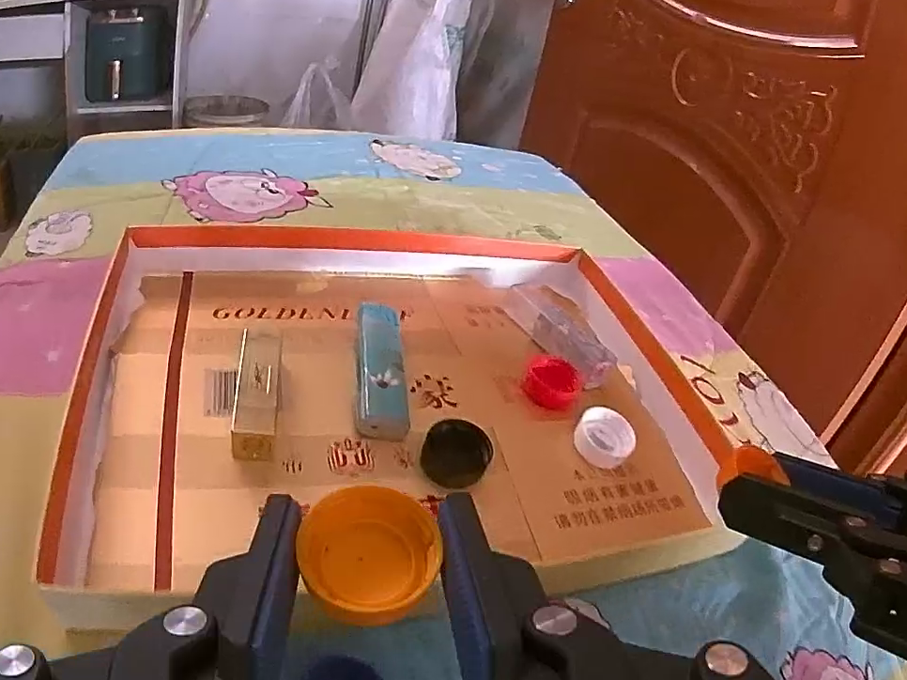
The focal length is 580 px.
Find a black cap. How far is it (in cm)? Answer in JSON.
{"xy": [456, 453], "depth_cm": 24.3}
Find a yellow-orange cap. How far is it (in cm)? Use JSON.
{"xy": [368, 566], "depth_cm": 11.6}
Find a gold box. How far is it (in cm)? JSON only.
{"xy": [256, 398], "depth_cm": 23.6}
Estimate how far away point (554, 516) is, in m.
0.238
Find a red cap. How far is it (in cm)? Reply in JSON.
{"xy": [552, 380], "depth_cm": 29.8}
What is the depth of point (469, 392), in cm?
28.6
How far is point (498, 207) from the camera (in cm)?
49.9
